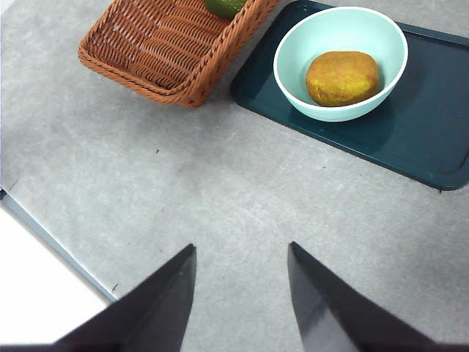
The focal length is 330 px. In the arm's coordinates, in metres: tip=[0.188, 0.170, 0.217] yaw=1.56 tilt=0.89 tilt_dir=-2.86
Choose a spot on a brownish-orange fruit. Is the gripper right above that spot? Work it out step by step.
Brownish-orange fruit: at (341, 77)
Spot straight below the gripper: (312, 306)
Offset right in the picture ~ 0.052 m
Offset up in the picture ~ 0.196 m
Picture right, in the arm's axes = (cos(yaw), sin(yaw)) = (cos(1.56), sin(1.56)) = (0.011, 1.000)
Picture up, in the arm's axes = (-sin(yaw), cos(yaw)) = (-1.000, 0.011)
Move = offset right * picture right + offset up * picture up = 0.052 * (0.011, 1.000) + 0.196 * (-1.000, 0.011) = (-0.195, 0.054) m
New position = tip + move = (0.188, 0.170) + (-0.195, 0.054) = (-0.007, 0.224) m
Distance to move = sqrt((-0.195)**2 + 0.054**2) = 0.202 m
Lined up (within 0.02 m)? 0.202 >= 0.02, so no
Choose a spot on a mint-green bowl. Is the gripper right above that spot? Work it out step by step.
Mint-green bowl: at (294, 80)
Spot straight below the gripper: (312, 306)
Offset right in the picture ~ 0.006 m (measured in the arm's xy plane; from this camera angle, the point appears left of the landing spot)
Offset up in the picture ~ 0.218 m
Picture right, in the arm's axes = (cos(yaw), sin(yaw)) = (cos(1.56), sin(1.56)) = (0.011, 1.000)
Picture up, in the arm's axes = (-sin(yaw), cos(yaw)) = (-1.000, 0.011)
Move = offset right * picture right + offset up * picture up = 0.006 * (0.011, 1.000) + 0.218 * (-1.000, 0.011) = (-0.218, 0.008) m
New position = tip + move = (0.188, 0.170) + (-0.218, 0.008) = (-0.030, 0.178) m
Distance to move = sqrt((-0.218)**2 + 0.008**2) = 0.218 m
Lined up (within 0.02 m)? 0.218 >= 0.02, so no
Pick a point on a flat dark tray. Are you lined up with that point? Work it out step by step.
Flat dark tray: at (424, 138)
Spot straight below the gripper: (312, 306)
Offset right in the picture ~ 0.118 m
Offset up in the picture ~ 0.146 m
Picture right, in the arm's axes = (cos(yaw), sin(yaw)) = (cos(1.56), sin(1.56)) = (0.011, 1.000)
Picture up, in the arm's axes = (-sin(yaw), cos(yaw)) = (-1.000, 0.011)
Move = offset right * picture right + offset up * picture up = 0.118 * (0.011, 1.000) + 0.146 * (-1.000, 0.011) = (-0.145, 0.120) m
New position = tip + move = (0.188, 0.170) + (-0.145, 0.120) = (0.043, 0.290) m
Distance to move = sqrt((-0.145)**2 + 0.120**2) = 0.188 m
Lined up (within 0.02 m)? 0.188 >= 0.02, so no
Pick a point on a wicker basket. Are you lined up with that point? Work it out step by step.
Wicker basket: at (168, 51)
Spot straight below the gripper: (312, 306)
Offset right in the picture ~ -0.160 m
Offset up in the picture ~ 0.322 m
Picture right, in the arm's axes = (cos(yaw), sin(yaw)) = (cos(1.56), sin(1.56)) = (0.011, 1.000)
Picture up, in the arm's axes = (-sin(yaw), cos(yaw)) = (-1.000, 0.011)
Move = offset right * picture right + offset up * picture up = -0.160 * (0.011, 1.000) + 0.322 * (-1.000, 0.011) = (-0.324, -0.156) m
New position = tip + move = (0.188, 0.170) + (-0.324, -0.156) = (-0.136, 0.014) m
Distance to move = sqrt((-0.324)**2 + (-0.156)**2) = 0.360 m
Lined up (within 0.02 m)? 0.360 >= 0.02, so no
